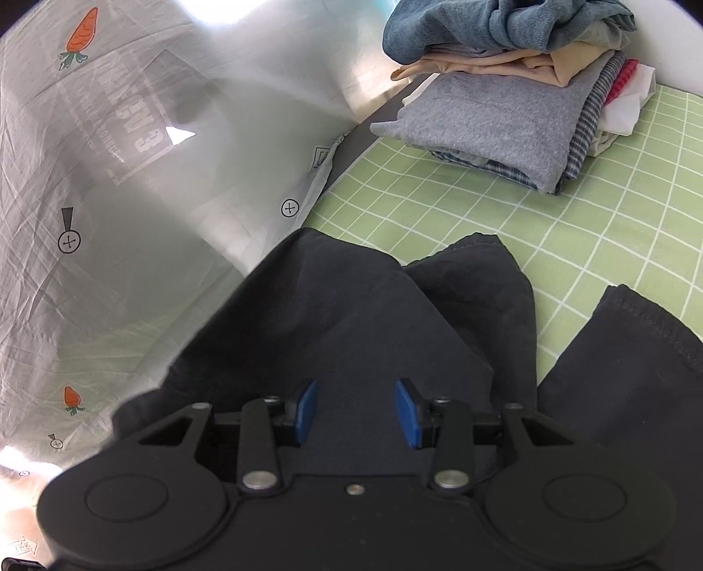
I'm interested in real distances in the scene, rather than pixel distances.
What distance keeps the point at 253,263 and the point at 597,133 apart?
1.571 feet

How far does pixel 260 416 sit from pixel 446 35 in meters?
0.358

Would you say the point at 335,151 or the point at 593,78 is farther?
the point at 335,151

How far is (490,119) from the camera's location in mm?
257

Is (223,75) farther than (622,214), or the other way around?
(223,75)

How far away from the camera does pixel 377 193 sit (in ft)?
1.452

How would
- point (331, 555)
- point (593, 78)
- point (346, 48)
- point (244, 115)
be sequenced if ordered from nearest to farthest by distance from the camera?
1. point (331, 555)
2. point (593, 78)
3. point (244, 115)
4. point (346, 48)

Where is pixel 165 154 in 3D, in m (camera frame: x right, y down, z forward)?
(-0.207, -0.161, 0.279)

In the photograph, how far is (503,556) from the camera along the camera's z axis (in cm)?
3.5

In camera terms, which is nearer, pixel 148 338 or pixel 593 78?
pixel 593 78

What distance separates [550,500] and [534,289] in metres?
0.231

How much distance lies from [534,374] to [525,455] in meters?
0.152

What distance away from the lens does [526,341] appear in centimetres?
20.5

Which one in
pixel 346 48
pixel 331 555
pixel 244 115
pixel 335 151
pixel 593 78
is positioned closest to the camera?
pixel 331 555

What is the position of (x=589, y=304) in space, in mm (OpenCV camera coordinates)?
(179, 0, 206)

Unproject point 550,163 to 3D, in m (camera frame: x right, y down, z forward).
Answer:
(0.170, -0.125, 0.233)

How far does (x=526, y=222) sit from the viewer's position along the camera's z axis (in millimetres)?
279

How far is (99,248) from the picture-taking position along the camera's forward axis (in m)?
0.275

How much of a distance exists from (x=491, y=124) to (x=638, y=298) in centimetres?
20.2

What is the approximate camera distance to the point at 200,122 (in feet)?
0.939

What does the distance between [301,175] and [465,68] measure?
0.284 meters

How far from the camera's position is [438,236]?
333 mm

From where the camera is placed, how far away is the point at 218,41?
0.246 metres
